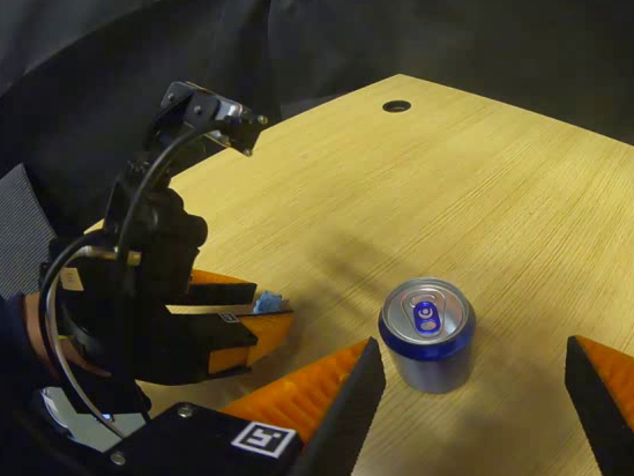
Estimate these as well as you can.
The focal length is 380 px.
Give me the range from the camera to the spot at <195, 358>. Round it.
9 in
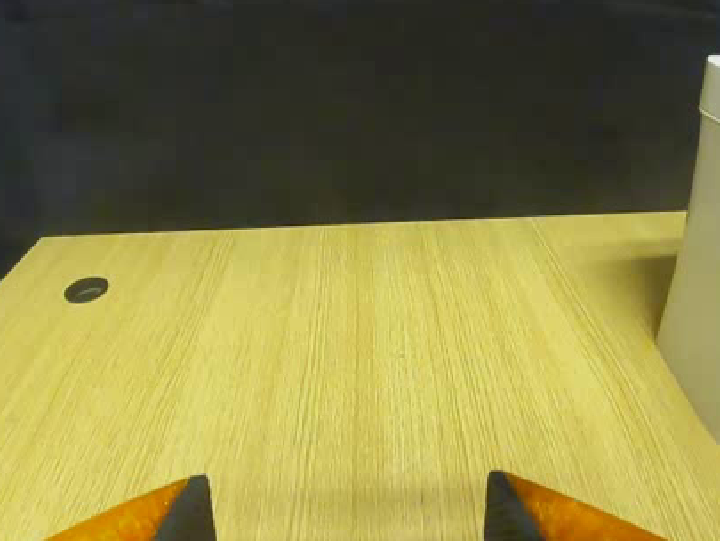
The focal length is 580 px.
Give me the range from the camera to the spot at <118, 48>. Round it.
19 in
